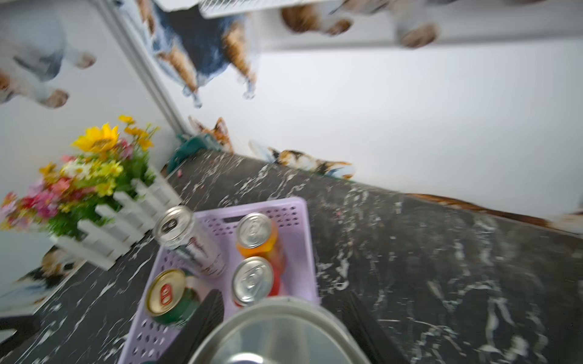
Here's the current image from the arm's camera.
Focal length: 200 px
The tall silver-white can at (181, 234) sits 28.6 cm from the camera.
The estimate for the length of the tall silver-white can at (181, 234) is 14.8 cm.
The purple basket has a depth from the camera of 30.9 cm.
Looking through the camera, the orange can at (256, 233) is about 29.6 cm away.
